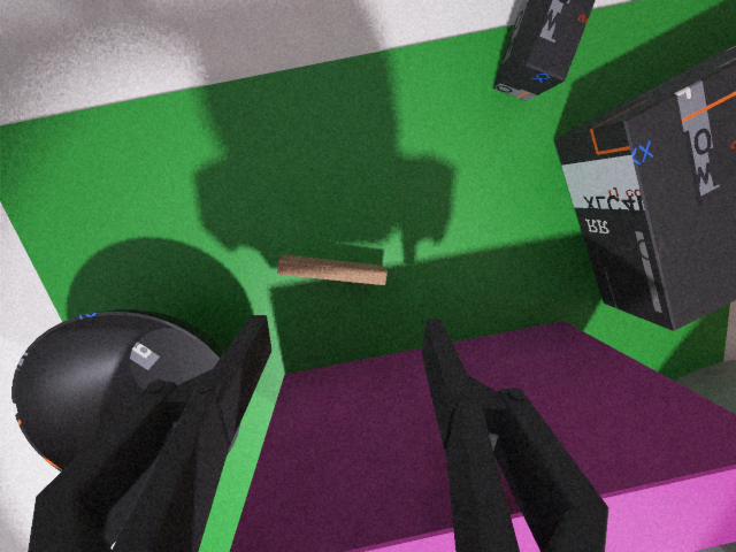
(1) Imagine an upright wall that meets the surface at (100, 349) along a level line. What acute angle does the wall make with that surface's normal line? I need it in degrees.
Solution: roughly 53°
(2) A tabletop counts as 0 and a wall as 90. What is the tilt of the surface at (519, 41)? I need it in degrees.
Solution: roughly 90°
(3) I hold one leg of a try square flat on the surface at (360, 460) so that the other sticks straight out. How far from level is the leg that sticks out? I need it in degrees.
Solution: roughly 0°
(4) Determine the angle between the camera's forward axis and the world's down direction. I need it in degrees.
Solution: roughly 15°
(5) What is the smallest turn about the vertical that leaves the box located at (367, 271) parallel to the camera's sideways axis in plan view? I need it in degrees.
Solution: roughly 8°
